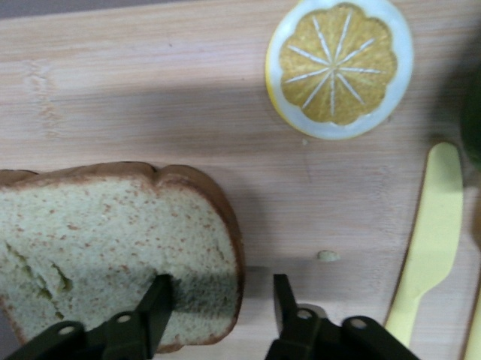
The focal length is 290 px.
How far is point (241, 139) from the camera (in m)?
0.135
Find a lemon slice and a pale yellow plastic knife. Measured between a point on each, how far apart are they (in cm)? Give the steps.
Lemon slice: at (340, 60), depth: about 11.7 cm
Pale yellow plastic knife: at (431, 253), depth: about 14.3 cm
Offset across the image: about 10.1 cm
Depth offset = 14.3 - 11.7 = 2.6 cm
Straight-line distance = sqrt(offset across the image^2 + depth offset^2) = sqrt(10.1^2 + 2.6^2) = 10.4 cm
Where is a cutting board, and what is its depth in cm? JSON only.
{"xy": [155, 84], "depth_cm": 13.0}
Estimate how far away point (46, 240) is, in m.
0.148
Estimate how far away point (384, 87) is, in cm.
11.9
